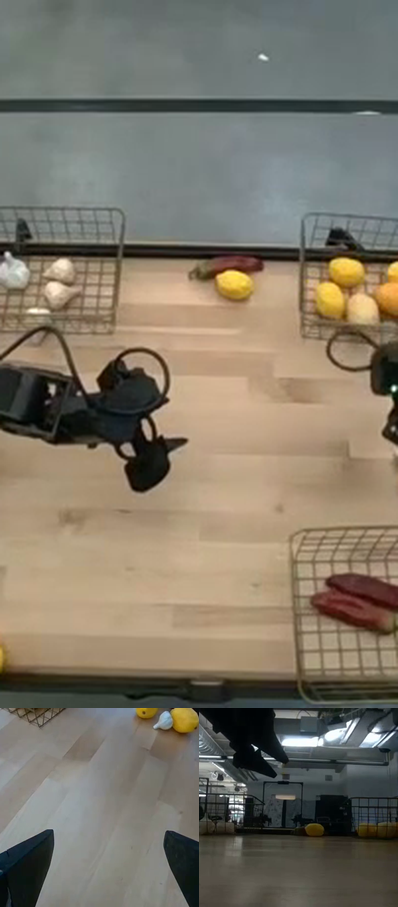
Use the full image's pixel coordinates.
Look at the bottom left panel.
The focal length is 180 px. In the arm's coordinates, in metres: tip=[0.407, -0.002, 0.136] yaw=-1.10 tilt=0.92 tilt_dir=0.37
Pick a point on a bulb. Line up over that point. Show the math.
Bulb: pixel (164, 720)
Going straight down, the gripper lands at: (82, 883)
Error right in the image ≈ 0.169 m
Error up in the image ≈ 0.329 m
Image right, in the arm's axes = (cos(yaw), sin(yaw)) = (cos(-1.10), sin(-1.10)) = (0.454, -0.891)
Image up, in the arm's axes = (-sin(yaw), cos(yaw)) = (0.891, 0.454)
Move = error right * image right + error up * image up = 0.169 * (0.454, -0.891) + 0.329 * (0.891, 0.454) = (0.370, -0.001) m
Goal = tip + move = (0.407, -0.002) + (0.370, -0.001) = (0.777, -0.003) m
Distance to move = sqrt(0.370^2 + (-0.001)^2) = 0.370 m
Lined up to begin with (within 0.02 m)? 0.370 >= 0.02, so no
